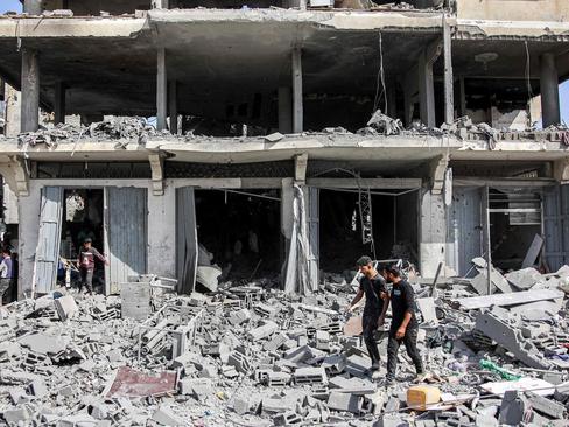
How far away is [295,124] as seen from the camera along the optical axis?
12.6 metres

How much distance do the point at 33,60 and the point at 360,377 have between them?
1039 cm

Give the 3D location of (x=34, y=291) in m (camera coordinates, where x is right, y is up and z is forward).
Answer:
(-5.67, -1.76, 12.00)

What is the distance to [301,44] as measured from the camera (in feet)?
41.7

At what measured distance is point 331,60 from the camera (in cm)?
1380

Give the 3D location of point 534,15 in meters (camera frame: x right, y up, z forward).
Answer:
(5.98, 4.74, 13.51)

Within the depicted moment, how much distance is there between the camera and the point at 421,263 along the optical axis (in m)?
13.0

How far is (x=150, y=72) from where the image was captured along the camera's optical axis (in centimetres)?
1437

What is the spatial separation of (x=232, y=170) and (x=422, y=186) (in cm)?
453

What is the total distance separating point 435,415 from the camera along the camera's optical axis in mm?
6232

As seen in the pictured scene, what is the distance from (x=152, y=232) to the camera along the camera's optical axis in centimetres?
1249

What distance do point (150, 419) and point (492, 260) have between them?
36.3 ft

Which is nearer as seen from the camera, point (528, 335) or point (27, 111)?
point (528, 335)

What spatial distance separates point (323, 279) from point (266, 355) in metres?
4.88

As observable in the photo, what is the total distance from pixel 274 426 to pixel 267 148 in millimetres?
6810

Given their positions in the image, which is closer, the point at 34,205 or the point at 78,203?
the point at 34,205

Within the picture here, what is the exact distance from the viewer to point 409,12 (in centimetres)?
1239

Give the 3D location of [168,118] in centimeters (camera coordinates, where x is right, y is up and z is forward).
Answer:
(-331, 271, 1535)

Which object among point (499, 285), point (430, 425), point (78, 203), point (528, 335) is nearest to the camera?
point (430, 425)

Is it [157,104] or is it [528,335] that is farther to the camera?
[157,104]

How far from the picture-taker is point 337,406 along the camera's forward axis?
664cm

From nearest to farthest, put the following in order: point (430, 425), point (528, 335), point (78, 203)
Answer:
point (430, 425), point (528, 335), point (78, 203)

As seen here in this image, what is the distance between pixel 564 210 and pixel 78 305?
1132 cm
